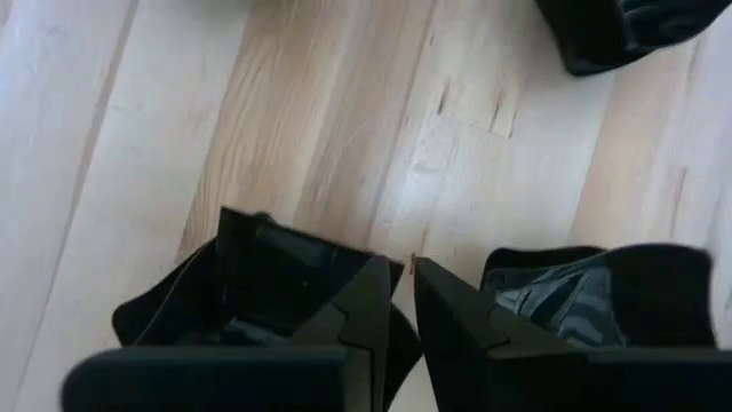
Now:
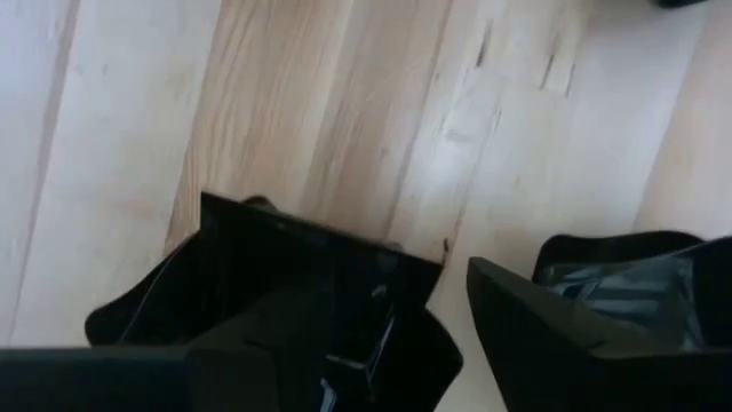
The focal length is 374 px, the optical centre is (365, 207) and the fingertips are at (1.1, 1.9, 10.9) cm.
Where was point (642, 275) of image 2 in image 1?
[563, 279]
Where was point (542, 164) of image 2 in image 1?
[492, 191]
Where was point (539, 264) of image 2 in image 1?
[485, 271]
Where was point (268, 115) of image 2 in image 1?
[269, 148]
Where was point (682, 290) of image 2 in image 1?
[599, 292]
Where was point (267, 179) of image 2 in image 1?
[267, 200]
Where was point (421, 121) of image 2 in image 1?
[393, 156]
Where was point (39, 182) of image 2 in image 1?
[74, 203]
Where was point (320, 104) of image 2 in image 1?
[312, 141]
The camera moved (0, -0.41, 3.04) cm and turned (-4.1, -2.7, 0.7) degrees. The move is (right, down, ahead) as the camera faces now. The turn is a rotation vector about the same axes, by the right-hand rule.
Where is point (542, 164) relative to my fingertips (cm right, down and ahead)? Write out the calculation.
Same point in image 1: (492, 191)
Lens distortion: small
With the camera's turn undone = (492, 191) rotated by (4.1, 2.7, -0.7) degrees = (512, 162)
Parallax in x = 512 − 542 = -30 px
Pixels from centre = 512 − 365 = 147 px
Depth = (focal length × move right − pixels from centre × move ahead) / parallax = (374 × 0 − 147 × 3.04) / (-30) = (0 − 446.88) / (-30) = -446.88 / (-30) = 14.9 cm
Right of the camera = (x − centre x) × depth / focal length = (542 − 365) × 14.9 / 374 = 7.1 cm
Down from the camera = (y − centre y) × depth / focal length = (164 − 207) × 14.9 / 374 = -1.7 cm
Offset = (right, down, depth) − fingertips = (7.1, -1.7, 14.9) − (1.1, 1.9, 10.9) = (6.0, -3.6, 4.0) cm
Between the fingers? no
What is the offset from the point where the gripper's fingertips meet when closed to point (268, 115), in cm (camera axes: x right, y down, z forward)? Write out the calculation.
Same point in image 1: (269, 148)
Lens distortion: small
With the camera's turn undone = (269, 148) rotated by (4.1, 2.7, -0.7) degrees = (286, 122)
Parallax in x = 286 − 268 = 18 px
Pixels from centre = 286 − 365 = -79 px
Depth = (focal length × move right − pixels from centre × move ahead) / parallax = (374 × 0 − (-79) × 3.04) / 18 = (0 − (-240.16)) / 18 = 240.16 / 18 = 13.3 cm
Right of the camera = (x − centre x) × depth / focal length = (268 − 365) × 13.3 / 374 = -3.4 cm
Down from the camera = (y − centre y) × depth / focal length = (115 − 207) × 13.3 / 374 = -3.3 cm
Offset = (right, down, depth) − fingertips = (-3.4, -3.3, 13.3) − (1.1, 1.9, 10.9) = (-4.5, -5.2, 2.4) cm
Between the fingers? no
